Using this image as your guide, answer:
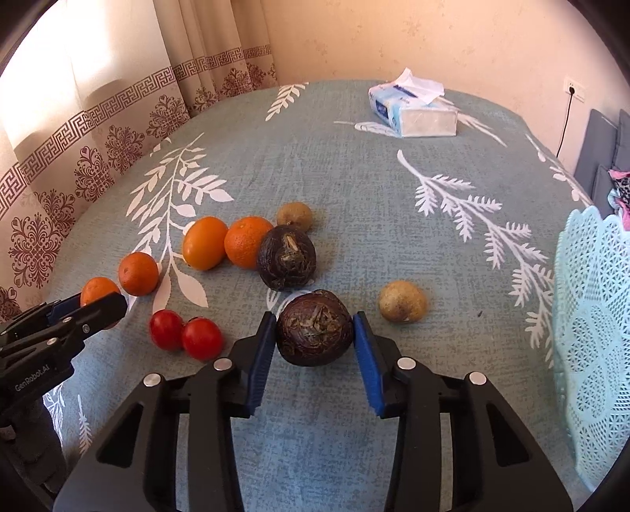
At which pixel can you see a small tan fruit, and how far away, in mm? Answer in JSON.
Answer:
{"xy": [403, 301], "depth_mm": 122}

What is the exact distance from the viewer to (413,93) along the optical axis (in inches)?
10.14

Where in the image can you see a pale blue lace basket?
(595, 315)

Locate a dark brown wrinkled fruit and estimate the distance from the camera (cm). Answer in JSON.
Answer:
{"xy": [314, 328], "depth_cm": 10.9}

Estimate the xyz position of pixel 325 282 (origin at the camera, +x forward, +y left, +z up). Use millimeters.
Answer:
(161, -9, -16)

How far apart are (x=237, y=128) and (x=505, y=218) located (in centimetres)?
41.9

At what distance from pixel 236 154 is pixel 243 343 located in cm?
28.0

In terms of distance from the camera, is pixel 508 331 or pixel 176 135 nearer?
pixel 508 331

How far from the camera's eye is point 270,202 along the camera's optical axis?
0.224 meters

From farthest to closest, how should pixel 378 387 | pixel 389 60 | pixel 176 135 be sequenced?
pixel 389 60 → pixel 176 135 → pixel 378 387

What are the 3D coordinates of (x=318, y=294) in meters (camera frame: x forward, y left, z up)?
(0.124, -0.003, -0.018)

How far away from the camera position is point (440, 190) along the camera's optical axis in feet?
0.658

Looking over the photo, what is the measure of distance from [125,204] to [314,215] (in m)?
0.288

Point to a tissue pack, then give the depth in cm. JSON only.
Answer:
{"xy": [414, 112], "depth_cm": 24.3}

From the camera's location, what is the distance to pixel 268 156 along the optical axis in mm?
279

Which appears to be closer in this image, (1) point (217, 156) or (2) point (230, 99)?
(1) point (217, 156)

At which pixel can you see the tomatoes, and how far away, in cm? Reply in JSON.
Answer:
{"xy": [184, 335], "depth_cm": 12.9}

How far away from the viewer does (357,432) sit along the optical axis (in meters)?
0.098

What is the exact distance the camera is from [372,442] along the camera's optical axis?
0.093m

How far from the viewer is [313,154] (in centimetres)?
26.6

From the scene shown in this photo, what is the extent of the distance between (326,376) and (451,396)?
0.074m

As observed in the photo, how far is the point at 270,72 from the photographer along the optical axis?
0.824 m
